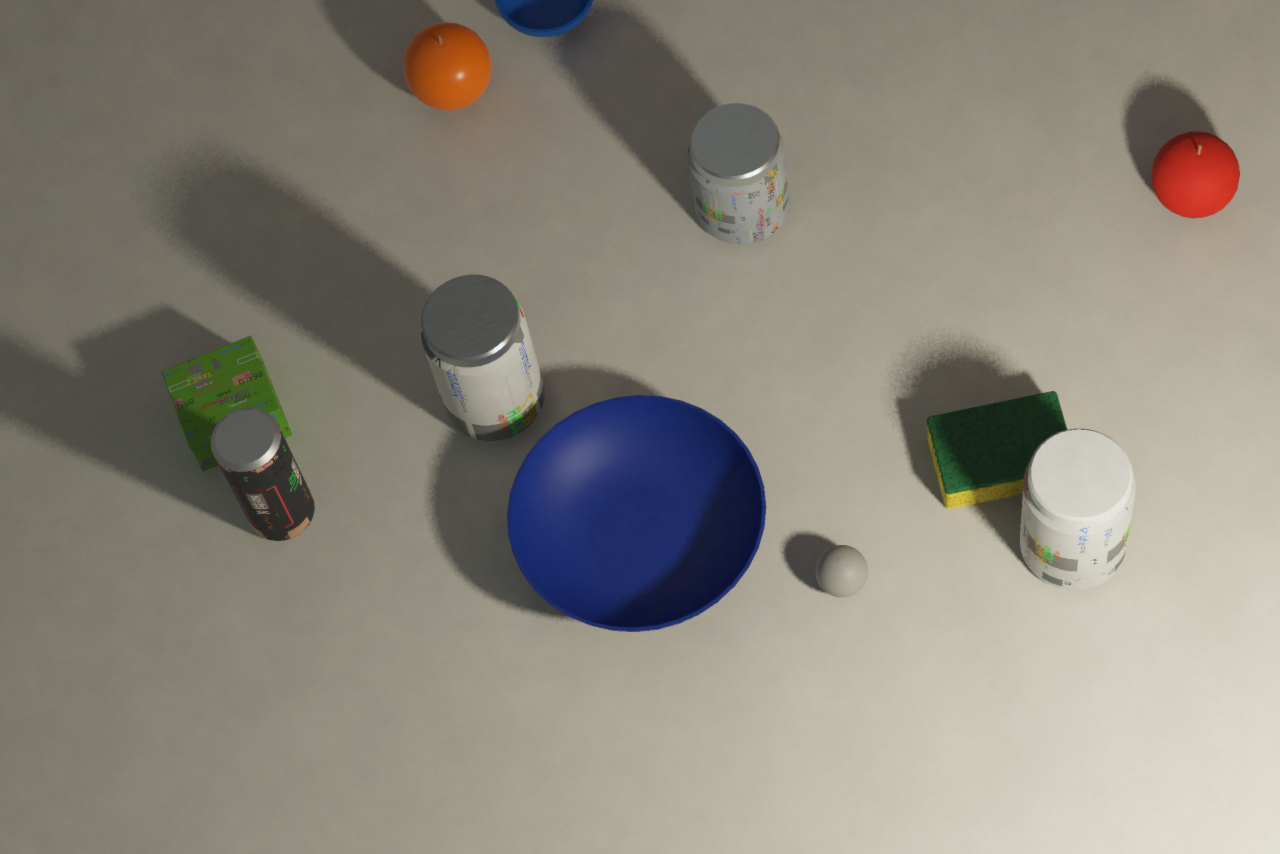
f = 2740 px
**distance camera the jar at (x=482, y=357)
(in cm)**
205 cm

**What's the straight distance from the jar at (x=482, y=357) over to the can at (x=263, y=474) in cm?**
18 cm

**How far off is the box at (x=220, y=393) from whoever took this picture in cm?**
216 cm

